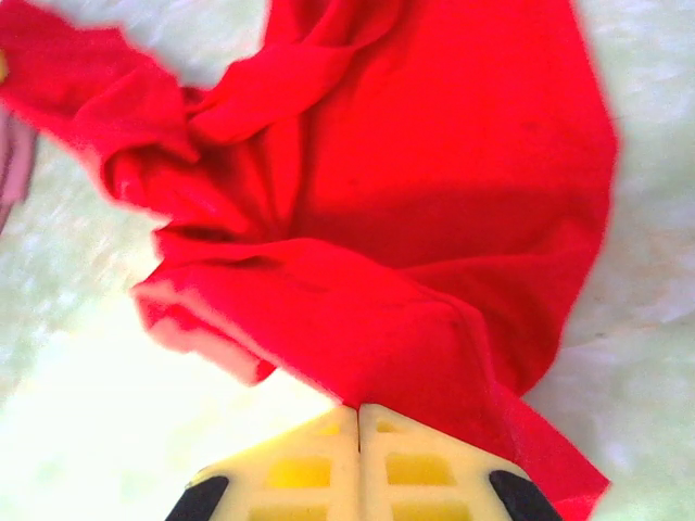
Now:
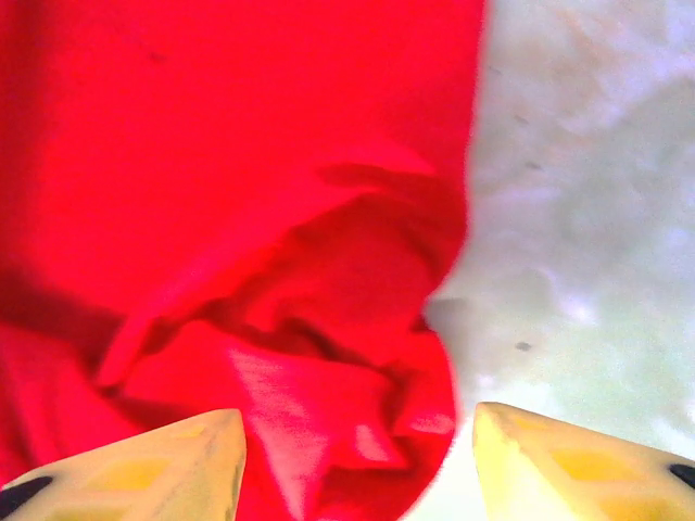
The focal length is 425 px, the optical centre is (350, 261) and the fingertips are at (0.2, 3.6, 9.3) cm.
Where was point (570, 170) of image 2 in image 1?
[630, 346]
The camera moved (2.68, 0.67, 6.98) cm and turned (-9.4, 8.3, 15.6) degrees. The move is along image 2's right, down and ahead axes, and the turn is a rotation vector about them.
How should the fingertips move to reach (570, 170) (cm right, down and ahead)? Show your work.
Match in image 1: (630, 346)
Lens distortion: small
Corrected for the turn = (630, 346) rotated by (9.4, -8.3, -15.6) degrees = (550, 209)
Shift in y = 209 - 170 = 39 px
Pixels from centre = 209 - 261 = -52 px
Depth = (focal length * move down - pixels from centre * move ahead) / shift = (425 * 0.67 - (-52) * 6.98) / 39 = (284.75 - (-362.96)) / 39 = 647.71 / 39 = 16.6 cm
Right of the camera = (x - centre x) * depth / focal length = (570 - 350) * 16.6 / 425 = 8.6 cm
Down from the camera = (y - centre y) * depth / focal length = (170 - 261) * 16.6 / 425 = -3.6 cm
Offset = (right, down, depth) - fingertips = (8.6, -3.6, 16.6) - (0.2, 3.6, 9.3) = (8.4, -7.2, 7.3) cm
Would closing now pinch that exact spot? no
